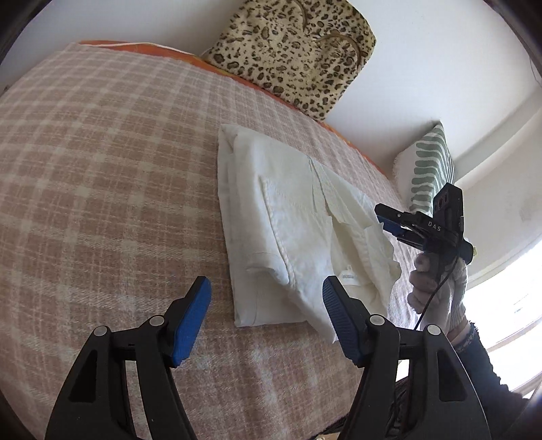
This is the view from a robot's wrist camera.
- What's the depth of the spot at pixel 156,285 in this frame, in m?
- About 0.117 meters.
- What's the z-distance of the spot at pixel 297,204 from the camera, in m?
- 0.178 meters.
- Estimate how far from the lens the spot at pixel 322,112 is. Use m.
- I'd estimate 0.481 meters.
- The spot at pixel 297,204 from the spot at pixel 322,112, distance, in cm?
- Roughly 43.0 centimeters in a straight line.
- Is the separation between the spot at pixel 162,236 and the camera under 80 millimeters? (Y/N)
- N.
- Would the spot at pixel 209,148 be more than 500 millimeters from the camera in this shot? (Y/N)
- N.
